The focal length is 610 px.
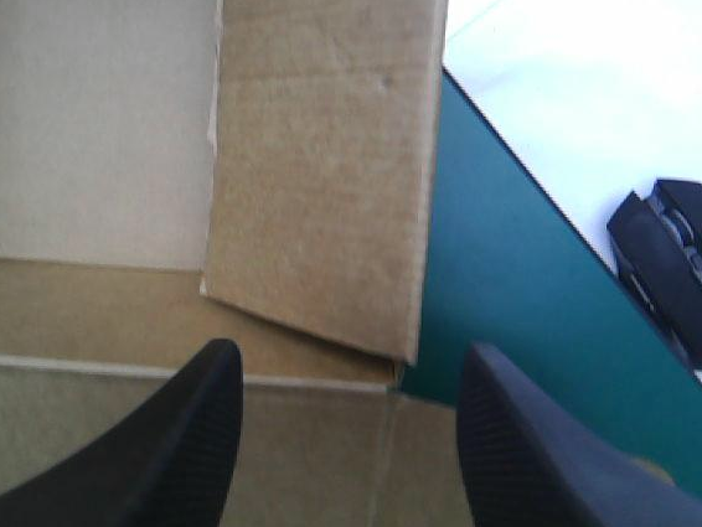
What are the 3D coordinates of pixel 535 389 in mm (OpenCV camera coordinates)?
(30, 20, 102)

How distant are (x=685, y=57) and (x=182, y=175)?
0.28 meters

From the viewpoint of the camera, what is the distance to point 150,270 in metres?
0.27

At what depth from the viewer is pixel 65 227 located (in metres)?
0.27

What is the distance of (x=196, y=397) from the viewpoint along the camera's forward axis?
9.5 centimetres

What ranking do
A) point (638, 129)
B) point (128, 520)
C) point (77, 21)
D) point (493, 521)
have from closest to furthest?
point (128, 520) → point (493, 521) → point (77, 21) → point (638, 129)

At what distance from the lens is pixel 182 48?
26.4 centimetres

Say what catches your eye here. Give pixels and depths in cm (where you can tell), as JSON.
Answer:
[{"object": "black computer mouse", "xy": [680, 272], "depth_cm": 31.4}, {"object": "paler tray floor", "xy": [73, 103], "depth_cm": 26.8}, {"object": "brown wall panel", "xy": [321, 140]}]

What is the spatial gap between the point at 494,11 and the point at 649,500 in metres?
0.31

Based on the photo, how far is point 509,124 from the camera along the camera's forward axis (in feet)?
1.11

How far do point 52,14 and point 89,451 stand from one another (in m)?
0.25

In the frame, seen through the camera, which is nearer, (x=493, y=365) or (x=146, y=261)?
(x=493, y=365)

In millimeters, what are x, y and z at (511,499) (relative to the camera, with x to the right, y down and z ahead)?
(23, 34, 93)

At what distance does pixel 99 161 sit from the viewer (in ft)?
0.89

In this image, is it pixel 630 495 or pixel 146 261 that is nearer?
pixel 630 495

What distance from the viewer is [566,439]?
87 millimetres

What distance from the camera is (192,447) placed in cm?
9.1

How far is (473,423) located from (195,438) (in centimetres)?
4.9
